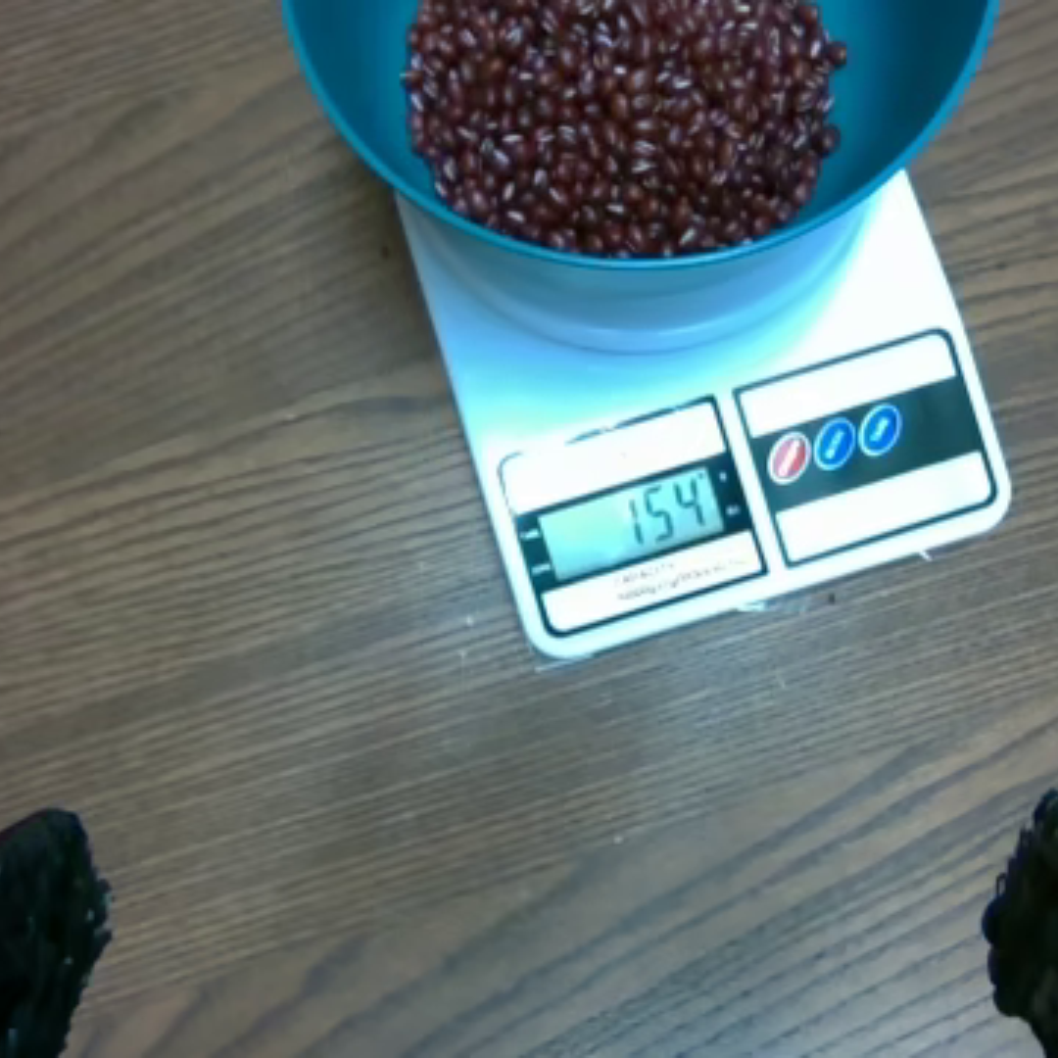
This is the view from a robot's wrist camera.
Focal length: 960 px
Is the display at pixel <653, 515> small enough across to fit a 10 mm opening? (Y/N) N
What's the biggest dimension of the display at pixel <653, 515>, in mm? 51 mm
